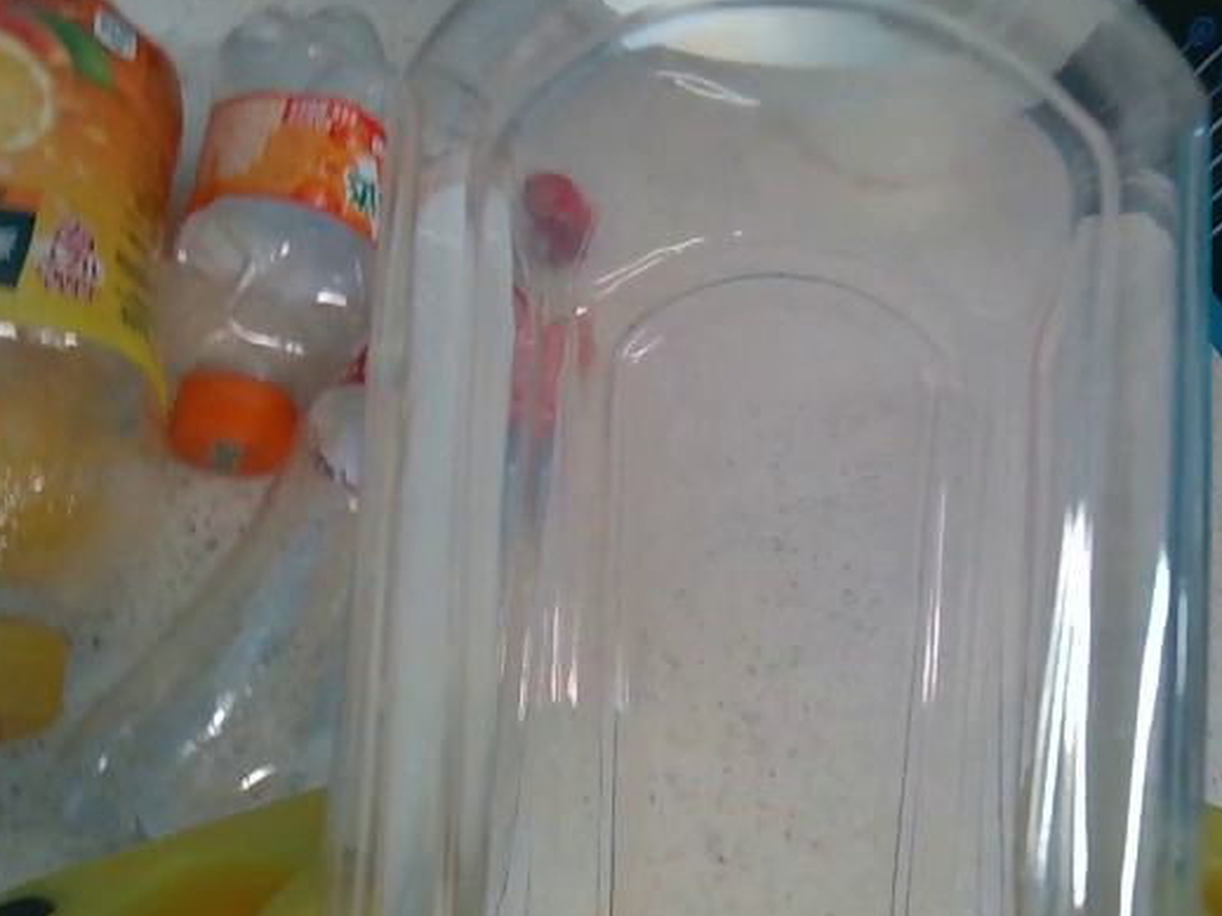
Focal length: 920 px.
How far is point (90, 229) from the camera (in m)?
0.22
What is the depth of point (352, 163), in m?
0.27
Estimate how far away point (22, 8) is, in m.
0.24
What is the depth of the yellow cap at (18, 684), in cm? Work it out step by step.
Real size ≈ 2.5 cm
Endpoints: (18, 620), (18, 738)
Size in the image = 738 − 620 = 118 px
Depth = focal length × real size / size in the image = 920 × 2.5 / 118 = 19.5 cm
